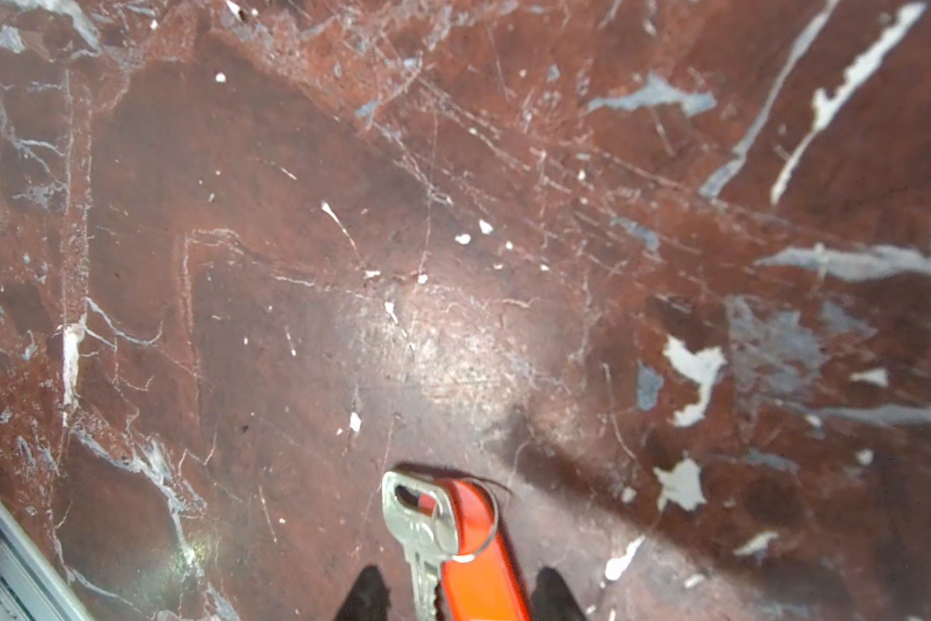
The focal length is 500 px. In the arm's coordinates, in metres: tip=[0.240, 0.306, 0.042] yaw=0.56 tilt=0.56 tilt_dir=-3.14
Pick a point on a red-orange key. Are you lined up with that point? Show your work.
Red-orange key: at (482, 585)
Going straight down, the gripper lands at: (509, 501)
Error right in the image ≈ -0.006 m
Error up in the image ≈ -0.023 m
Image right, in the arm's axes = (cos(yaw), sin(yaw)) = (cos(0.56), sin(0.56)) = (0.847, 0.531)
Image up, in the arm's axes = (-sin(yaw), cos(yaw)) = (-0.531, 0.847)
Move = error right * image right + error up * image up = -0.006 * (0.847, 0.531) + (-0.023) * (-0.531, 0.847) = (0.007, -0.023) m
Goal = tip + move = (0.240, 0.306) + (0.007, -0.023) = (0.247, 0.283) m
Distance to move = sqrt(0.007^2 + (-0.023)^2) = 0.024 m
Lined up (within 0.02 m)? 0.024 >= 0.02, so no
